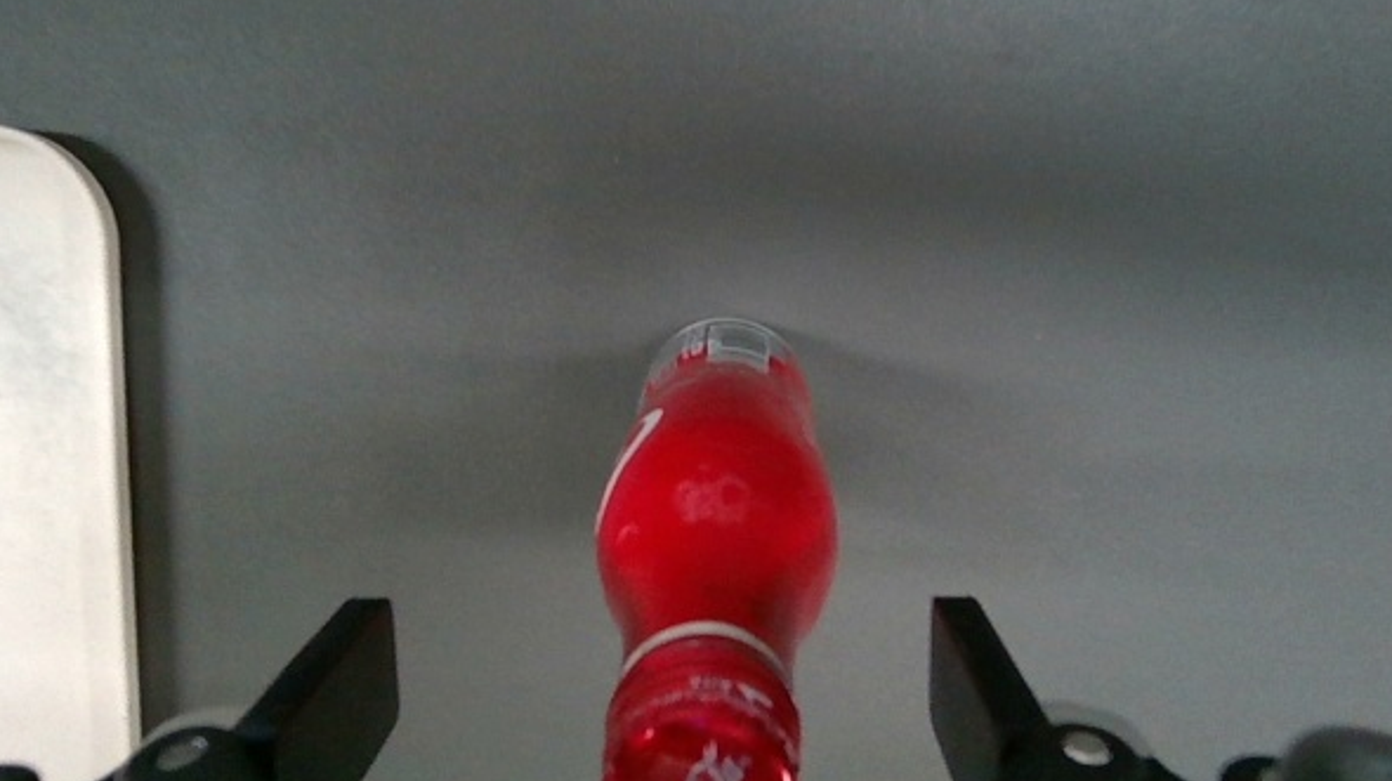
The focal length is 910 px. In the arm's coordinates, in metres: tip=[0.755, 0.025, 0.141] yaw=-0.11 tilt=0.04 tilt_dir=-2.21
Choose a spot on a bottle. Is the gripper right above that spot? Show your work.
Bottle: pixel (716, 624)
Going straight down, the gripper lands at: (652, 615)
Offset right in the picture ~ 0.011 m
Offset up in the picture ~ 0.009 m
Picture right, in the arm's axes = (cos(yaw), sin(yaw)) = (cos(-0.11), sin(-0.11)) = (0.994, -0.110)
Picture up, in the arm's axes = (-sin(yaw), cos(yaw)) = (0.110, 0.994)
Move = offset right * picture right + offset up * picture up = 0.011 * (0.994, -0.110) + 0.009 * (0.110, 0.994) = (0.012, 0.008) m
New position = tip + move = (0.755, 0.025) + (0.012, 0.008) = (0.767, 0.033) m
Length of the move = sqrt(0.012**2 + 0.008**2) = 0.014 m
Lined up (within 0.02 m)? 0.014 < 0.02, so yes
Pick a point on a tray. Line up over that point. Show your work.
Tray: pixel (27, 447)
Going straight down, the gripper lands at: (652, 615)
Offset right in the picture ~ -0.221 m
Offset up in the picture ~ -0.014 m (as if seen from straight overhead; perspective puts the point's pixel above the landing spot)
Picture right, in the arm's axes = (cos(yaw), sin(yaw)) = (cos(-0.11), sin(-0.11)) = (0.994, -0.110)
Picture up, in the arm's axes = (-sin(yaw), cos(yaw)) = (0.110, 0.994)
Move = offset right * picture right + offset up * picture up = -0.221 * (0.994, -0.110) + (-0.014) * (0.110, 0.994) = (-0.221, 0.010) m
New position = tip + move = (0.755, 0.025) + (-0.221, 0.010) = (0.534, 0.035) m
Length of the move = sqrt((-0.221)**2 + 0.010**2) = 0.221 m
Lined up before the move (within 0.02 m)? 0.221 >= 0.02, so no
